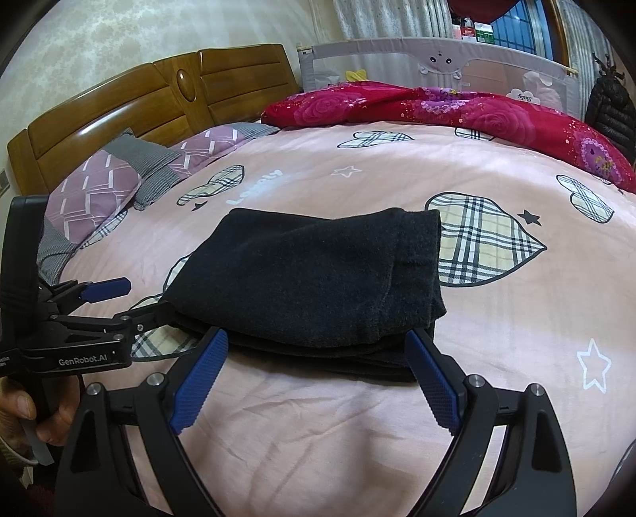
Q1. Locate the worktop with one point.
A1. No worktop in view, so I can't say.

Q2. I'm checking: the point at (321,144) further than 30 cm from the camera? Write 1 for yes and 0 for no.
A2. 1

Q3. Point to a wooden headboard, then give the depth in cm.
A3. (159,96), 73.2 cm

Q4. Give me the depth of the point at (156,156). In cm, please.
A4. about 62.5 cm

